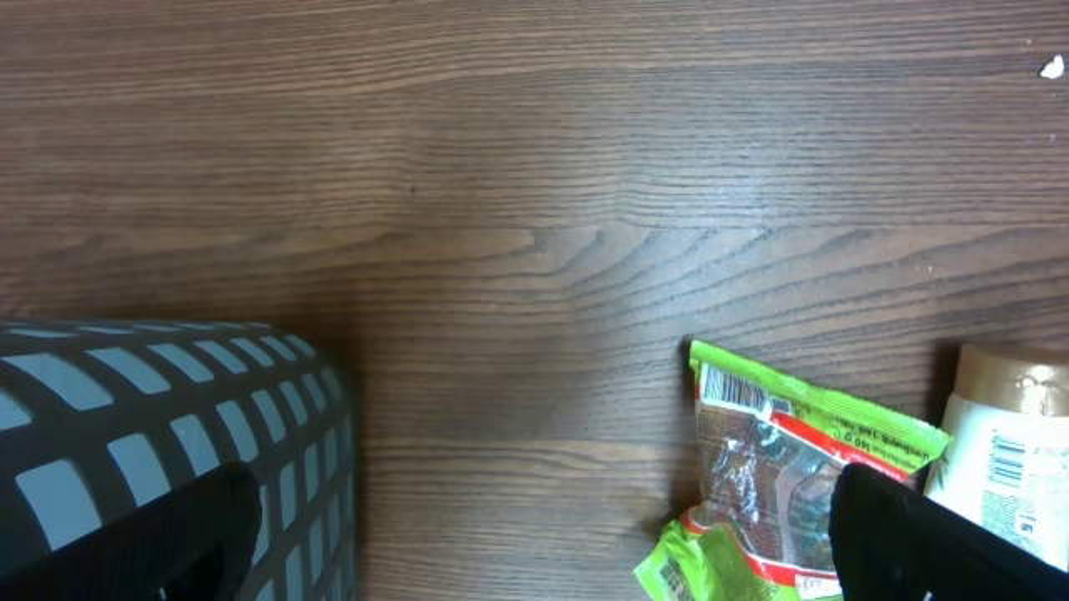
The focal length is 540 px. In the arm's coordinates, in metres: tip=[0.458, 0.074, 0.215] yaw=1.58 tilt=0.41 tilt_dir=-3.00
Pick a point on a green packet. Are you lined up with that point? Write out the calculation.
Green packet: pixel (744, 550)
Spot straight below the gripper: (557, 342)
Error right in the picture: about 0.094 m
Error up in the picture: about -0.096 m
Picture right, in the arm's axes = (cos(yaw), sin(yaw)) = (cos(1.58), sin(1.58)) = (-0.009, 1.000)
Picture up, in the arm's axes = (-sin(yaw), cos(yaw)) = (-1.000, -0.009)
Move = error right * picture right + error up * picture up = 0.094 * (-0.009, 1.000) + (-0.096) * (-1.000, -0.009) = (0.095, 0.095) m
Target = tip + move = (0.458, 0.074) + (0.095, 0.095) = (0.553, 0.169) m
Distance to move = sqrt(0.095^2 + 0.095^2) = 0.134 m
Lined up (within 0.02 m)? 0.134 >= 0.02, so no
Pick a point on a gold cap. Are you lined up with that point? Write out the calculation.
Gold cap: pixel (1011, 376)
Spot straight below the gripper: (557, 342)
Error right in the picture: about 0.223 m
Error up in the picture: about -0.009 m
Picture right, in the arm's axes = (cos(yaw), sin(yaw)) = (cos(1.58), sin(1.58)) = (-0.009, 1.000)
Picture up, in the arm's axes = (-sin(yaw), cos(yaw)) = (-1.000, -0.009)
Move = error right * picture right + error up * picture up = 0.223 * (-0.009, 1.000) + (-0.009) * (-1.000, -0.009) = (0.007, 0.223) m
Target = tip + move = (0.458, 0.074) + (0.007, 0.223) = (0.465, 0.297) m
Distance to move = sqrt(0.007^2 + 0.223^2) = 0.223 m
Lined up (within 0.02 m)? 0.223 >= 0.02, so no
